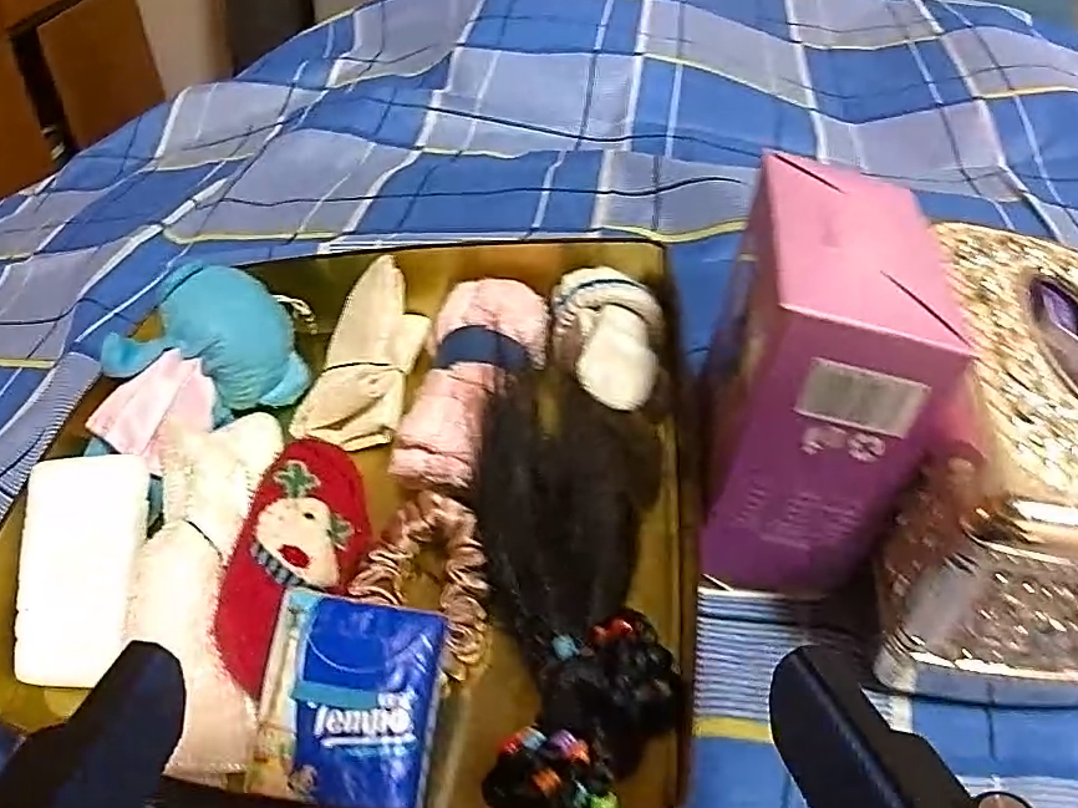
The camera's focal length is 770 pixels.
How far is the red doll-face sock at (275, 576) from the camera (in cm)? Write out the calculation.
Physical span ≈ 8.8 cm
Edge pixels: (223, 659), (350, 458)
Apparent span = √((350 − 223)² + (659 − 458)²) = 238 px
Distance = focal length × physical span ÷ apparent span = 770 × 8.8 ÷ 238 = 28.5 cm
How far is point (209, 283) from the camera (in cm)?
36.1
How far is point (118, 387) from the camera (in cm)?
34.3
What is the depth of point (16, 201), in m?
0.761
